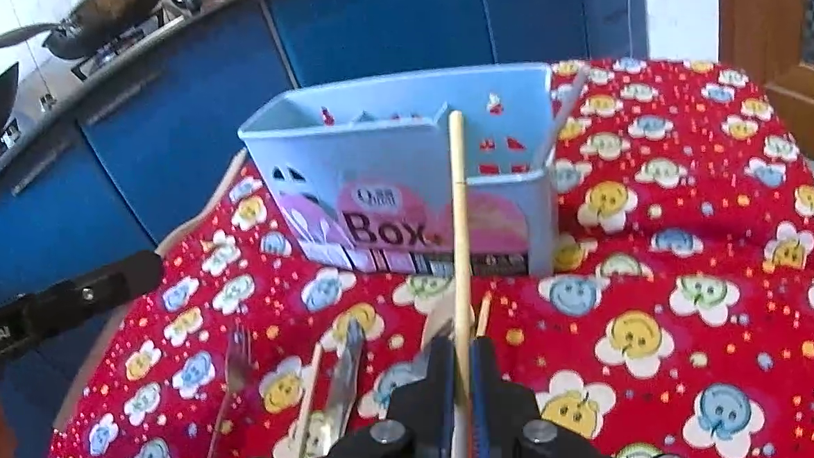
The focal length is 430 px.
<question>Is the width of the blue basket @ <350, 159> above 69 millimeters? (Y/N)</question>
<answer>Y</answer>
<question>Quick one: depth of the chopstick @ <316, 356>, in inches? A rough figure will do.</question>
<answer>Maybe 9 inches.</answer>
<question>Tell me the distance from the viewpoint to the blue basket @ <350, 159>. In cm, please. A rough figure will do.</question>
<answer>Close to 22 centimeters.</answer>
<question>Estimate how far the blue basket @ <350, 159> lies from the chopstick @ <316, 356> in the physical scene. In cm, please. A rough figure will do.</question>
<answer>Roughly 11 centimeters.</answer>
